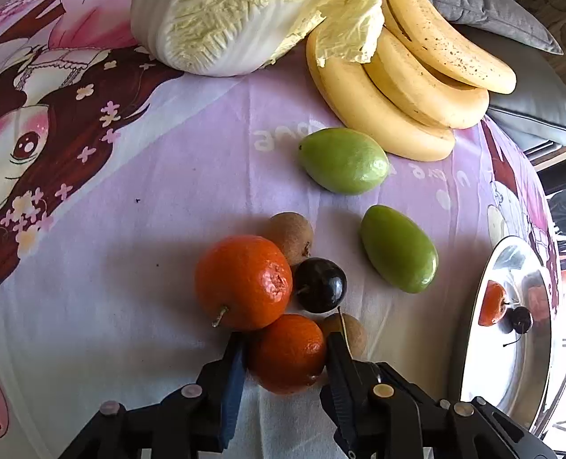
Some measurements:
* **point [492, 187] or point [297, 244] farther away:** Point [492, 187]
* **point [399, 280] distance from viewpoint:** 139 mm
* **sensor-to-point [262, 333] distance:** 106 mm
